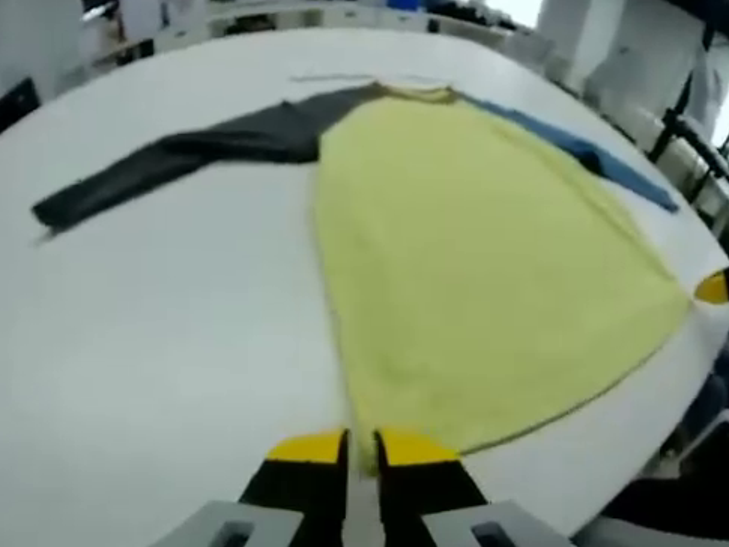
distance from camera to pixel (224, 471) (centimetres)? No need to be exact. I'd say 11 centimetres.
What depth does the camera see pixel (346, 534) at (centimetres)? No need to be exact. 10 centimetres.
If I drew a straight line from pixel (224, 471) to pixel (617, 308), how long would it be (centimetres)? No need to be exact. Around 28 centimetres.
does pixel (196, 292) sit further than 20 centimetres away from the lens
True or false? false
